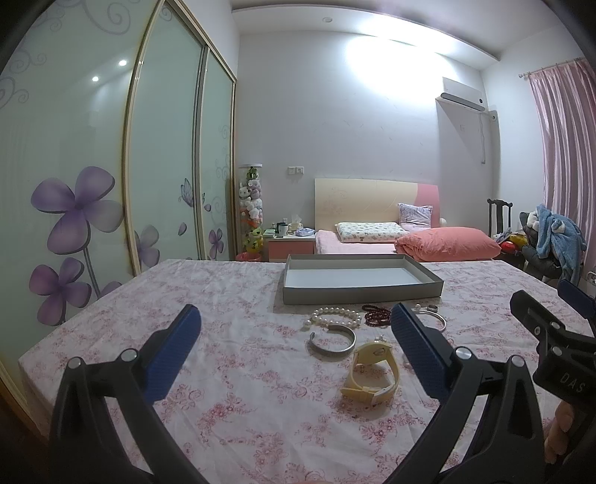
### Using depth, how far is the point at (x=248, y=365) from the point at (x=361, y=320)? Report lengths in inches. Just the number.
7.6

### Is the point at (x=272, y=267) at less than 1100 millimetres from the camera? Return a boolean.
true

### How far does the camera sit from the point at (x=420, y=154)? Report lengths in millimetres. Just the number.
2249

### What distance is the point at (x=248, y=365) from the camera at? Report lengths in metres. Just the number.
0.248

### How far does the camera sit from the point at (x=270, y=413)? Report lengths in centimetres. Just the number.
17.7

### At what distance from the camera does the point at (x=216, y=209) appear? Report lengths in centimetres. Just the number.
197.8

